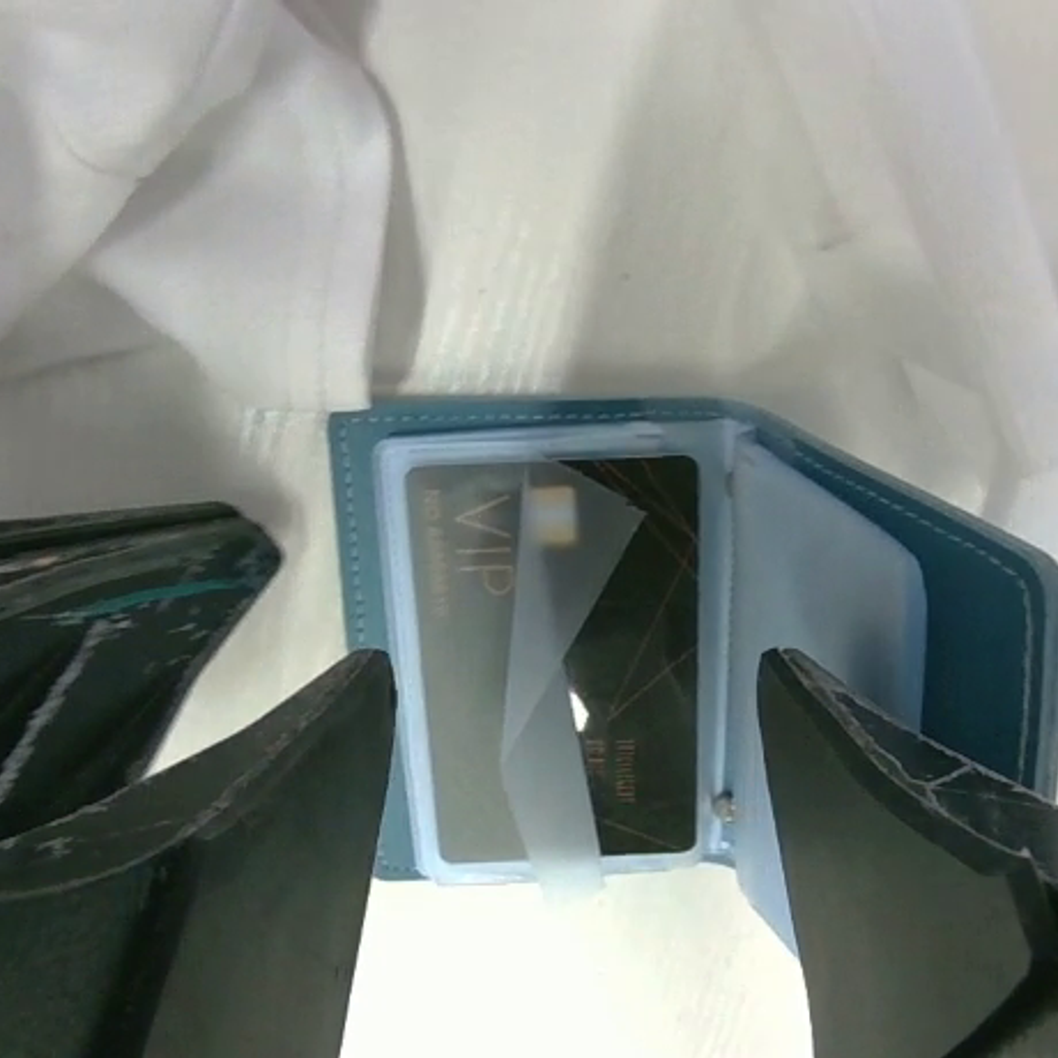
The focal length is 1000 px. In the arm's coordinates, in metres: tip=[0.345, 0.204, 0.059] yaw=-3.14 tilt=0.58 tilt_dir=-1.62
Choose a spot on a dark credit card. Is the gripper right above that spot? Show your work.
Dark credit card: at (633, 654)
Where the gripper would land: (568, 583)
Error right in the image: about 0.013 m
Error up in the image: about -0.014 m
Image right, in the arm's axes = (cos(yaw), sin(yaw)) = (cos(-3.14), sin(-3.14)) = (-1.000, -0.002)
Image up, in the arm's axes = (-sin(yaw), cos(yaw)) = (0.002, -1.000)
Move = error right * image right + error up * image up = 0.013 * (-1.000, -0.002) + (-0.014) * (0.002, -1.000) = (-0.013, 0.014) m
New position = tip + move = (0.345, 0.204) + (-0.013, 0.014) = (0.332, 0.218) m
Length of the move = sqrt((-0.013)^2 + 0.014^2) = 0.019 m
Lined up (within 0.02 m)? 0.019 < 0.02, so yes
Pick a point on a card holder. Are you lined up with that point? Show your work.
Card holder: at (849, 573)
Where the gripper would land: (568, 583)
Error right in the image: about 0.041 m
Error up in the image: about 0.014 m
Image right, in the arm's axes = (cos(yaw), sin(yaw)) = (cos(-3.14), sin(-3.14)) = (-1.000, -0.002)
Image up, in the arm's axes = (-sin(yaw), cos(yaw)) = (0.002, -1.000)
Move = error right * image right + error up * image up = 0.041 * (-1.000, -0.002) + 0.014 * (0.002, -1.000) = (-0.041, -0.014) m
New position = tip + move = (0.345, 0.204) + (-0.041, -0.014) = (0.304, 0.190) m
Length of the move = sqrt((-0.041)^2 + (-0.014)^2) = 0.043 m
Lined up (within 0.02 m)? 0.043 >= 0.02, so no
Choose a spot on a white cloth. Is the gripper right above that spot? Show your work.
White cloth: at (118, 155)
Where the gripper would land: (568, 583)
Error right in the image: about -0.067 m
Error up in the image: about 0.073 m
Image right, in the arm's axes = (cos(yaw), sin(yaw)) = (cos(-3.14), sin(-3.14)) = (-1.000, -0.002)
Image up, in the arm's axes = (-sin(yaw), cos(yaw)) = (0.002, -1.000)
Move = error right * image right + error up * image up = -0.067 * (-1.000, -0.002) + 0.073 * (0.002, -1.000) = (0.067, -0.073) m
New position = tip + move = (0.345, 0.204) + (0.067, -0.073) = (0.412, 0.131) m
Length of the move = sqrt(0.067^2 + (-0.073)^2) = 0.099 m
Lined up (within 0.02 m)? 0.099 >= 0.02, so no
